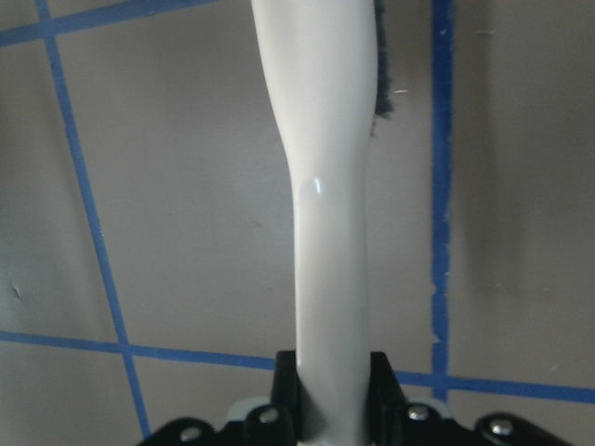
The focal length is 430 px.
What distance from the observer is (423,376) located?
268 mm

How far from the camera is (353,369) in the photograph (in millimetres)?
129

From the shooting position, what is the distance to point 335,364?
12.8 centimetres

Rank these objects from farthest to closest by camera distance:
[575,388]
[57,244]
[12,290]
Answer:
1. [12,290]
2. [57,244]
3. [575,388]

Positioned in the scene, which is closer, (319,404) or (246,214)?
(319,404)

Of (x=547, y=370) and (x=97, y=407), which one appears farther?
(x=97, y=407)

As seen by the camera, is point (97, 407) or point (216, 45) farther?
point (97, 407)

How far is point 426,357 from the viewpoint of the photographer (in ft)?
0.863

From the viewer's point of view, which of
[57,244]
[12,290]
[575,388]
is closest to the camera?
[575,388]

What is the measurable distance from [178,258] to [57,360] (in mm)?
174

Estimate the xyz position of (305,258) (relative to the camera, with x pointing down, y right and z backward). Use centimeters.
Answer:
(1.0, 0.2, -13.1)

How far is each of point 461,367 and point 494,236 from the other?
3.33 inches

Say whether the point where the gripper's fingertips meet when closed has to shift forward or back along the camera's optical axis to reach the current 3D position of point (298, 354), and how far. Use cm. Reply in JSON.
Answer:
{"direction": "back", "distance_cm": 2.8}

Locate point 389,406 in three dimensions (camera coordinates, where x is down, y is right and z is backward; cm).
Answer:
(5.1, 2.5, -12.1)

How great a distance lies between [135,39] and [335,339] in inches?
8.77

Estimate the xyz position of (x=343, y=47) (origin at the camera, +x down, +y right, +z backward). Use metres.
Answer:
(-0.053, 0.013, -0.128)

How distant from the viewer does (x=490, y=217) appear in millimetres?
226

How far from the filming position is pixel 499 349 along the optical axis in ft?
0.810

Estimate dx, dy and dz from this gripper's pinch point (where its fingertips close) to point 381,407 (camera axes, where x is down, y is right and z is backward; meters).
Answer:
(-0.004, 0.012, 0.035)

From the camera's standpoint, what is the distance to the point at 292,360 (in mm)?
148

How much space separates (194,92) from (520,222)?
0.640 feet

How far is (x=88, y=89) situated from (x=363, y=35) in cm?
21.6

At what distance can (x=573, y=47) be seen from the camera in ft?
0.632

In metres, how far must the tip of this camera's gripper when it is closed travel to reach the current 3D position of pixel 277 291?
0.125

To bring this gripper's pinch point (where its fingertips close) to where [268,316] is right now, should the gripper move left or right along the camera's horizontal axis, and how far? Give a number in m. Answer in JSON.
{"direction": "left", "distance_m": 0.033}

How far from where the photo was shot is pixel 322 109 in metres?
0.128

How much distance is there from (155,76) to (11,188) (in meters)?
0.160
